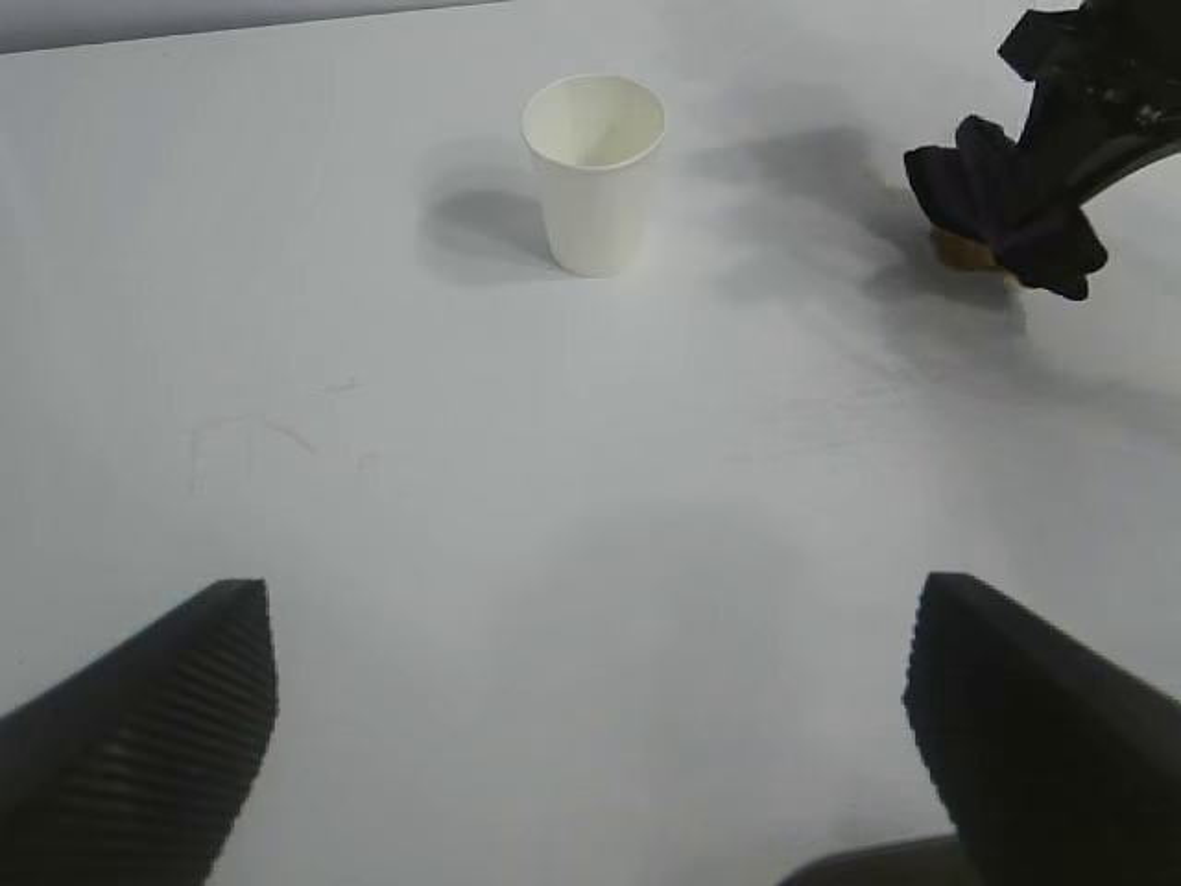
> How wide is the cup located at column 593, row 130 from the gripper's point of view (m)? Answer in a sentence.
Side to side, the width of the cup located at column 593, row 130 is about 0.057 m.
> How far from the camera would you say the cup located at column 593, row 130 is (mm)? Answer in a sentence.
The camera sees the cup located at column 593, row 130 at a depth of 497 mm.
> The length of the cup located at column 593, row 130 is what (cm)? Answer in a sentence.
The span of the cup located at column 593, row 130 along its longest direction is 9.9 cm.
